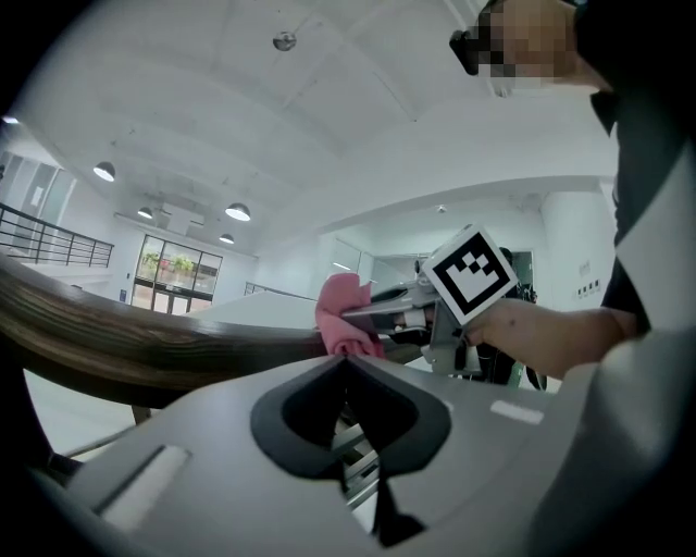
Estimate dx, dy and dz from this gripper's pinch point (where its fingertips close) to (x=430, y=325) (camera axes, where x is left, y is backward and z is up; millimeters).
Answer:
(-80, -46, 4)

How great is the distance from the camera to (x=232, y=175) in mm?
2880

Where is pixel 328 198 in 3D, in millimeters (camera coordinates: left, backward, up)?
(247, -2422, 1249)

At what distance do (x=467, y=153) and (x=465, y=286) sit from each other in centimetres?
167.8

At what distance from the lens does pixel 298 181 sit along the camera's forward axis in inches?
123.99

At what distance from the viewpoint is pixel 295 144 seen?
2264 millimetres

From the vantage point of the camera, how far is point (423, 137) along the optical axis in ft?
4.500

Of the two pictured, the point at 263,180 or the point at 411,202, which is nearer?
the point at 411,202

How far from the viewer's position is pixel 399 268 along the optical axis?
3419mm

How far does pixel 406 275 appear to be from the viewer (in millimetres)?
3259

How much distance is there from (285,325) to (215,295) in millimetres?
5458

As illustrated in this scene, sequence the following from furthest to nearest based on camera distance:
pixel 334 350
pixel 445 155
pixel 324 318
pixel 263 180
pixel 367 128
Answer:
1. pixel 263 180
2. pixel 367 128
3. pixel 445 155
4. pixel 324 318
5. pixel 334 350

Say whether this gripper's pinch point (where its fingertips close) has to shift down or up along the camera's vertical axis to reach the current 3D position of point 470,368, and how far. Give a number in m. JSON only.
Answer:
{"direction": "down", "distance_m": 0.056}

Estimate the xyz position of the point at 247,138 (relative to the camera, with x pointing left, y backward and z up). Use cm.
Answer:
(167.1, -206.8, 240.1)

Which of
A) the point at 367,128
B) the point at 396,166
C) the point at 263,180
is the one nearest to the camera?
the point at 396,166

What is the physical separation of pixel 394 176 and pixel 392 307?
6.111 ft

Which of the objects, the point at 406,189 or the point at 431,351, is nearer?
the point at 431,351

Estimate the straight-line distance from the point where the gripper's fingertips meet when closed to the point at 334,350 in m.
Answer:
0.061

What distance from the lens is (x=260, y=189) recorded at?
339.7cm

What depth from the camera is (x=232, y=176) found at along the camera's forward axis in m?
2.906

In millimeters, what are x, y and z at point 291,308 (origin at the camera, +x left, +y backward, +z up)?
(524, -1577, -302)

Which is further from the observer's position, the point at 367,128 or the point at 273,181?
the point at 273,181

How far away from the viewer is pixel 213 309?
3.626 ft

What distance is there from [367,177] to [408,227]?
1.850 m

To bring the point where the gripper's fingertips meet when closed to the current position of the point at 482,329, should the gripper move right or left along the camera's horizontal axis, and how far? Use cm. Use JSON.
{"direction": "right", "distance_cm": 14.3}

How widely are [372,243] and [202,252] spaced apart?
5841mm

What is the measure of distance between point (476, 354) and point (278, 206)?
15.564 ft
